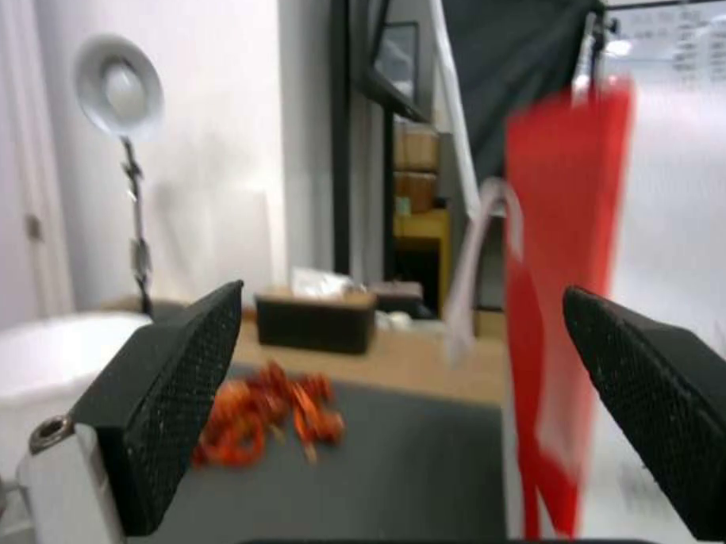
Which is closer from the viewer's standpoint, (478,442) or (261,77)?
(478,442)

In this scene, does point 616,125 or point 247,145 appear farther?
point 247,145

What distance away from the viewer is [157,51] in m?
0.922

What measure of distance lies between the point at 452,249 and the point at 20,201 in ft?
7.399

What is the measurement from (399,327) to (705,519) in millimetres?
788

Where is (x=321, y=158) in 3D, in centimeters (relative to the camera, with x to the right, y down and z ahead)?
(-11.1, -22.7, 103.5)

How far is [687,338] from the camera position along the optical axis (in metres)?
0.085

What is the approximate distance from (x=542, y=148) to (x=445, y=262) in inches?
89.85

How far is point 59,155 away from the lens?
1.055 metres

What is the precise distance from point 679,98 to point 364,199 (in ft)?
3.380

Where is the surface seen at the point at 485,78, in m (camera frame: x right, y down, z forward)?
(0.311, -0.370, 0.980)

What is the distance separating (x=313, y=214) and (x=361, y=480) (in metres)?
0.658

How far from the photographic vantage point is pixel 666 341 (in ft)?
0.279

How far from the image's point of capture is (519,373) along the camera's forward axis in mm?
236

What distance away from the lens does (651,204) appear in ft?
0.489

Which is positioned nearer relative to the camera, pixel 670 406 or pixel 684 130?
pixel 670 406

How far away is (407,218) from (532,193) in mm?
2230

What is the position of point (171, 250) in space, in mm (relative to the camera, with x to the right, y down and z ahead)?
(-495, -42, 999)

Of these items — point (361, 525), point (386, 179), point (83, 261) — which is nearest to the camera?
point (361, 525)

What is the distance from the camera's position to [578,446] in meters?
0.168

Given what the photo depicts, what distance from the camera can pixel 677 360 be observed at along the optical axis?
3.12 inches

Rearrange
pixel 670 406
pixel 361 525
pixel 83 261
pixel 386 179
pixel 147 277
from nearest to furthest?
1. pixel 670 406
2. pixel 361 525
3. pixel 147 277
4. pixel 83 261
5. pixel 386 179

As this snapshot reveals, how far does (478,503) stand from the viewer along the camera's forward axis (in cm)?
40.5
